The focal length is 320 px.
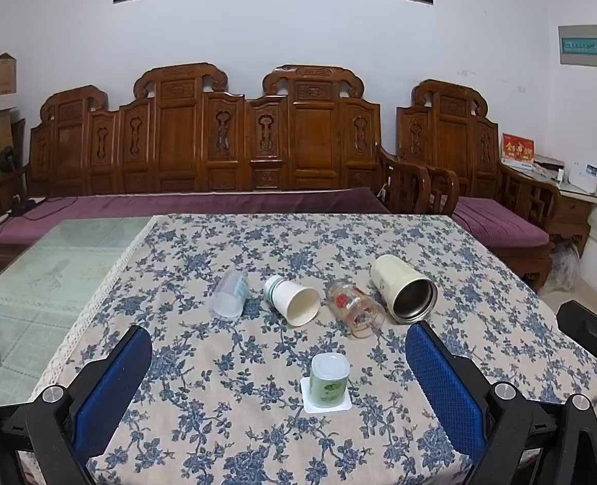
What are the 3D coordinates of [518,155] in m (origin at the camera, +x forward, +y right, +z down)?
(1.589, 1.408, -0.541)

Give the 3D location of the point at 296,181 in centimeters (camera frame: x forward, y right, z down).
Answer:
(157.4, -1.0, -30.7)

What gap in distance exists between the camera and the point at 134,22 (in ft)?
4.105

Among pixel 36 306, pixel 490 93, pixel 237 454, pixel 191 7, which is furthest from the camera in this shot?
pixel 490 93

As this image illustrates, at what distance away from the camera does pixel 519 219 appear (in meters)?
1.302

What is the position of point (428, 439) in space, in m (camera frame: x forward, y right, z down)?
(0.318, 0.168, 0.249)

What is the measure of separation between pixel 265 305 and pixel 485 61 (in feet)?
6.331

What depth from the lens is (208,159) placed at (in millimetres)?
1522

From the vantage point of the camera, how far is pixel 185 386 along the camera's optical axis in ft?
1.250

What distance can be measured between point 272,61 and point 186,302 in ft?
4.506

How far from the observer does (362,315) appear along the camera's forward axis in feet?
1.732

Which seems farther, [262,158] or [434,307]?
[262,158]

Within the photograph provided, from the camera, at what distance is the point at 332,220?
0.939 metres

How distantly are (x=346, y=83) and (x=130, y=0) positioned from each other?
1.328 meters

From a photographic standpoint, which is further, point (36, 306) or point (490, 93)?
point (490, 93)

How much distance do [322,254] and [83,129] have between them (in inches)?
62.89

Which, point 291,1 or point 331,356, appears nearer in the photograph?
point 331,356

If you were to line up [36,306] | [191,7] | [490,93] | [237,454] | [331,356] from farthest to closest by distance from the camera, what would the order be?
[490,93] > [191,7] > [36,306] > [331,356] > [237,454]

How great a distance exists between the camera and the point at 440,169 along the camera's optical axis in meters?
1.131

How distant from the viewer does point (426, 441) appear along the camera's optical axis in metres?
0.315

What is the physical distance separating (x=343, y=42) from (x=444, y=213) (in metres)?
1.032

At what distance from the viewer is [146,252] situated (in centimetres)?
71.4

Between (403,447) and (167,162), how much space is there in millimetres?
1587
